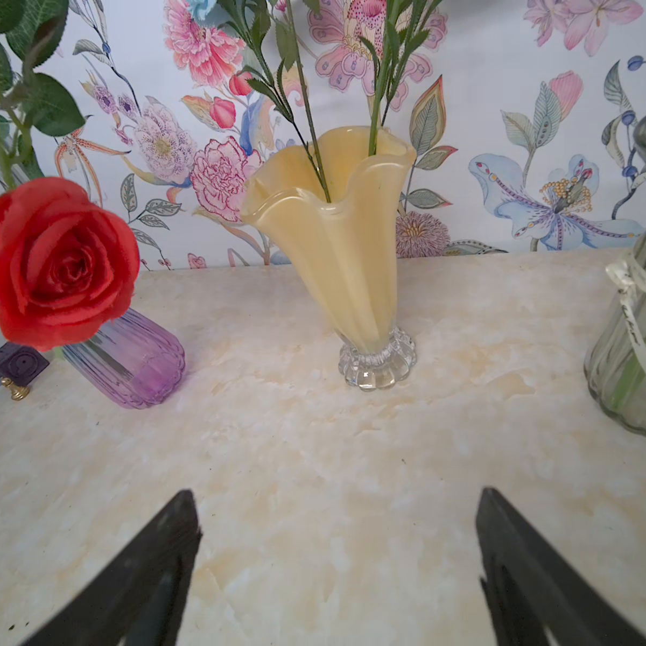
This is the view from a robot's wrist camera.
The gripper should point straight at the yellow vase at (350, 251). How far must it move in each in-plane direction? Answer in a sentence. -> You point straight at the yellow vase at (350, 251) after moving 0.9 centimeters right and 0.2 centimeters up.
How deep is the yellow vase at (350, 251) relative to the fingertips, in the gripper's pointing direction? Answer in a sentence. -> Along the gripper's pointing direction, the yellow vase at (350, 251) lies ahead of the fingertips by 20.4 centimeters.
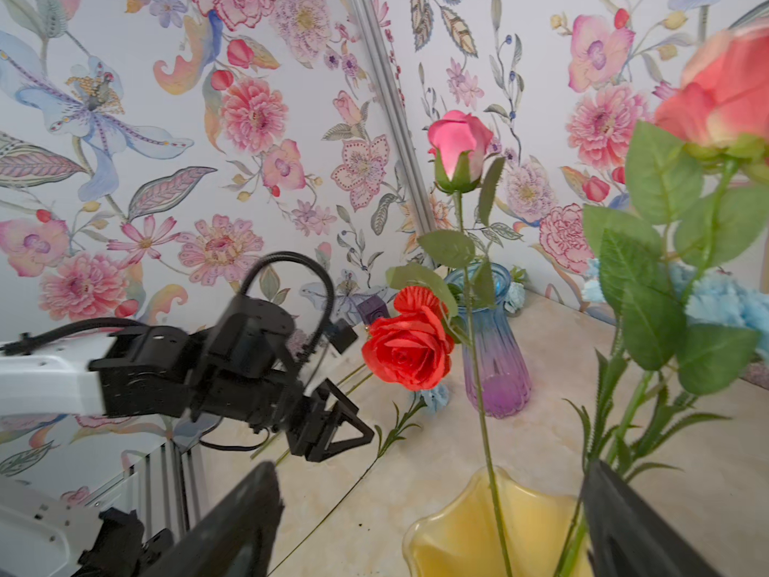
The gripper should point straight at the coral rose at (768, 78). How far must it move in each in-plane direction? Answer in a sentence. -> You point straight at the coral rose at (768, 78) after moving 15.3 centimeters right and 9.0 centimeters up.
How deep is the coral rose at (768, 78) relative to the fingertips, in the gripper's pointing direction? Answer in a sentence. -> Along the gripper's pointing direction, the coral rose at (768, 78) lies ahead of the fingertips by 12.6 centimeters.
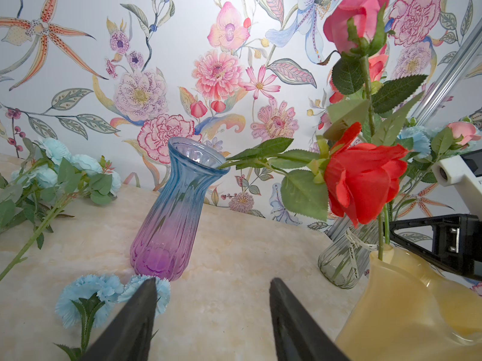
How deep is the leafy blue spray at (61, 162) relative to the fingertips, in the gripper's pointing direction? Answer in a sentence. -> Along the gripper's pointing direction, the leafy blue spray at (61, 162) lies ahead of the fingertips by 28.5 centimeters.
